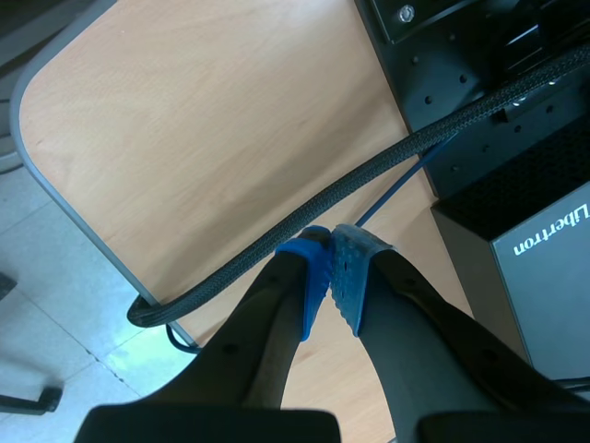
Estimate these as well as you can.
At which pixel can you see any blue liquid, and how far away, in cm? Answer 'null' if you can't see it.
null

Point to a black box. Answer 'null' if you can't see it.
<543, 231>

I want to know how far the spot at pixel <120, 112> is from the camera. [cm]
23.2 centimetres

what's the gap in depth from the spot at pixel <267, 57> to the spot at pixel <117, 378>
[cm]
86.6 centimetres

